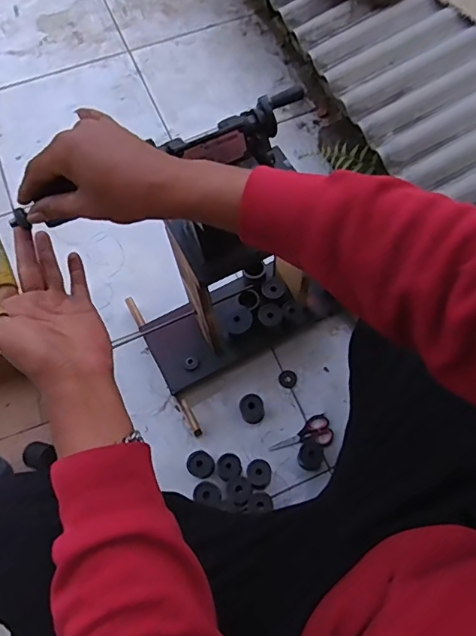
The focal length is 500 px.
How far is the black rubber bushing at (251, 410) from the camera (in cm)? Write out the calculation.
Edges: (251, 393), (251, 424)
Real size: about 5.7 cm
Apparent size = 424 - 393 = 31 px
Distance = focal length * real size / apparent size = 500 * 5.7 / 31 = 91.9 cm
